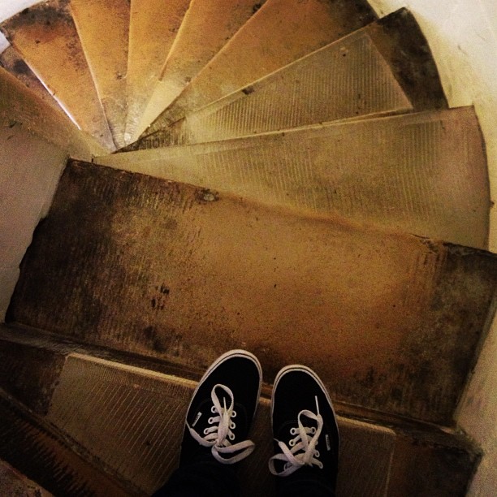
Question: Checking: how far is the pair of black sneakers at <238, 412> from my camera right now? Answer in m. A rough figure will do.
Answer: About 1.00 metres.

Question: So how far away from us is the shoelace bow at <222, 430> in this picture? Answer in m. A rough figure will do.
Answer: The shoelace bow at <222, 430> sits about 0.97 metres away.

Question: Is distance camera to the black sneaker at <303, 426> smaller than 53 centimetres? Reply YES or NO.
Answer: NO

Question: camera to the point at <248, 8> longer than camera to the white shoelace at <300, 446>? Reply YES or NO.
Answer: YES

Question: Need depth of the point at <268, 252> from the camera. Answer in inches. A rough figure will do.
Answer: I'd say 40 inches.

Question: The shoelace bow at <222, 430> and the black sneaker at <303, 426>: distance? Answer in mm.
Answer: Around 122 millimetres.

